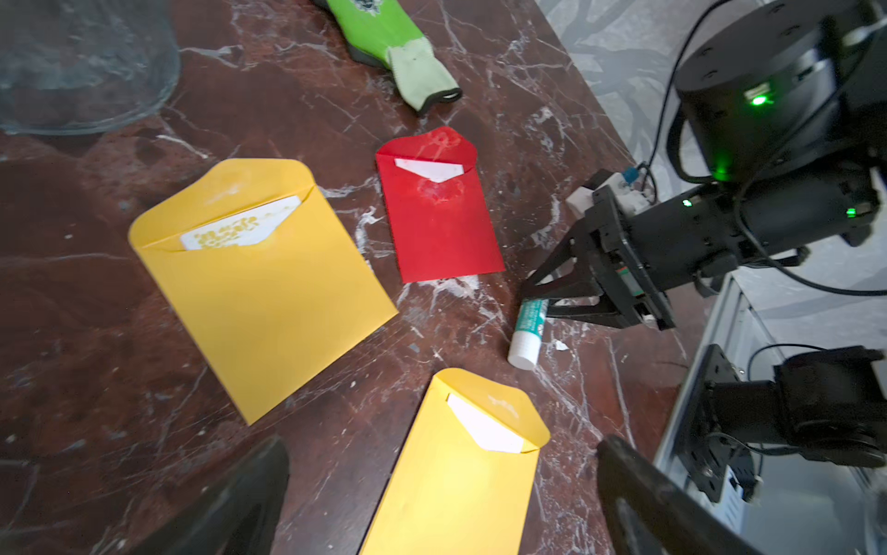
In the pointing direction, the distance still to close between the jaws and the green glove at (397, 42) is 33 cm.
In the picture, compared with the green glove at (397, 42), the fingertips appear lower.
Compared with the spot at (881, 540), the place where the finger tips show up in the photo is higher.
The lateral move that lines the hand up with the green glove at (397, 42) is 4 cm left.
